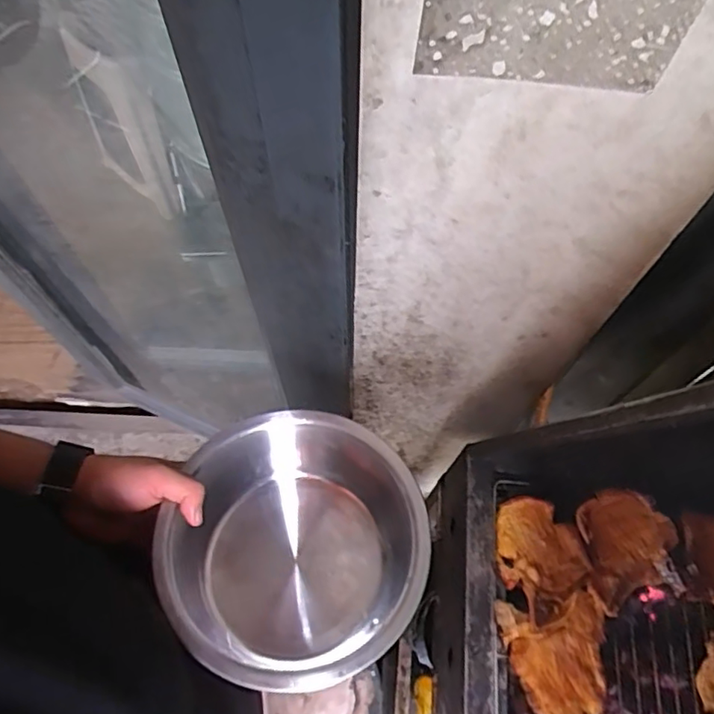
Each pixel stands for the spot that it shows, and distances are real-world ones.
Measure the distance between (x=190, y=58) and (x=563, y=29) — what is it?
217 mm

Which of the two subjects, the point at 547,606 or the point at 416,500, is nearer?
the point at 416,500

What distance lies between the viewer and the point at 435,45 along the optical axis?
0.293 metres

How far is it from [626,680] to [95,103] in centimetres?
229.8

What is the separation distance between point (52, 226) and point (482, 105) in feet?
5.861

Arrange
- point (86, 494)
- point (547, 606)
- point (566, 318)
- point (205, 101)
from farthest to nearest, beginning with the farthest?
1. point (547, 606)
2. point (566, 318)
3. point (86, 494)
4. point (205, 101)

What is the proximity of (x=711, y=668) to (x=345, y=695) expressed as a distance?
69.0 centimetres

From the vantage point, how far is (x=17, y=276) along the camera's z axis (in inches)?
37.61

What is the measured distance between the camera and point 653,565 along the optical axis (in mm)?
614

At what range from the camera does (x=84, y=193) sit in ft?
5.998

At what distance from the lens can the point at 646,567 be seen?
61.5 centimetres

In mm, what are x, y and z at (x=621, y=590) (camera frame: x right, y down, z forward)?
(280, 247, 603)

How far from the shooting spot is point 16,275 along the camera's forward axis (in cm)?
95.5

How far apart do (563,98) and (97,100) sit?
2186 millimetres

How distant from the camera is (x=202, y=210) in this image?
1830 millimetres

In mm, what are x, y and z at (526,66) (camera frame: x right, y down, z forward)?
(90, -154, 303)

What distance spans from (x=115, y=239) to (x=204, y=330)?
1.318ft

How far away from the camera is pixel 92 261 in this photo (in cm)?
176.6

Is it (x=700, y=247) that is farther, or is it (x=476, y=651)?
(x=700, y=247)

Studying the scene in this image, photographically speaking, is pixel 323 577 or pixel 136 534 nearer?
pixel 136 534

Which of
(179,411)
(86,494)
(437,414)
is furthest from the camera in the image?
(179,411)

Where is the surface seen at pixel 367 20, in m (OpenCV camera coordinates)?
(0.005, -0.167, 0.283)

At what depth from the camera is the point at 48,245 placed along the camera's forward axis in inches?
69.43
